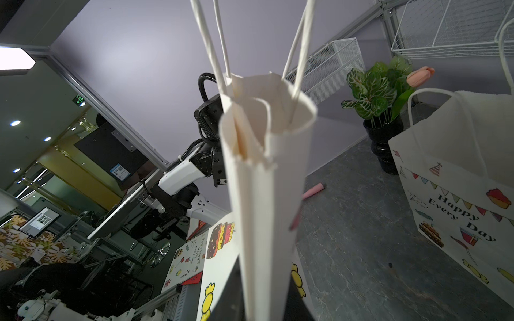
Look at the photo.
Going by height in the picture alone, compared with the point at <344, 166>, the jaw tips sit lower.
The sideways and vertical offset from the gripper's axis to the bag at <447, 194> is 0.284m right and 0.082m down.
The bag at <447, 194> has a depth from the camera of 0.271m.
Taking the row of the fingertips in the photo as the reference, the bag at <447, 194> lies above it.
